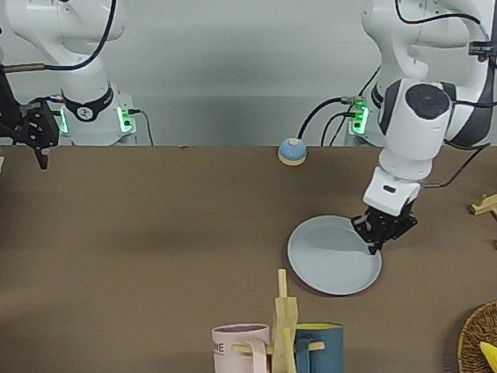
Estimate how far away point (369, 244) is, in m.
1.052
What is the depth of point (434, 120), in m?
0.808
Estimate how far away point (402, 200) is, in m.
0.881
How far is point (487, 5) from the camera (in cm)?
84.0
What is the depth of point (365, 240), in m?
1.030
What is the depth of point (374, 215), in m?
0.983
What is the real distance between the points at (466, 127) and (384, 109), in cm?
13.7
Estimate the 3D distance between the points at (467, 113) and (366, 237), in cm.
28.2
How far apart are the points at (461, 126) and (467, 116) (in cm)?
1.7
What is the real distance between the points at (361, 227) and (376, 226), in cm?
2.9
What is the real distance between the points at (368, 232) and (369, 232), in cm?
0.2
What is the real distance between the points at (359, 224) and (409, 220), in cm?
10.0
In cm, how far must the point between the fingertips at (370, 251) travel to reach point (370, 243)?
4.6
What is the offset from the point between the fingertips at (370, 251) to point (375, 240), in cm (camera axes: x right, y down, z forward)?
-0.2, -2.1, -4.6
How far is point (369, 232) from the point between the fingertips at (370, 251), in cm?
5.4
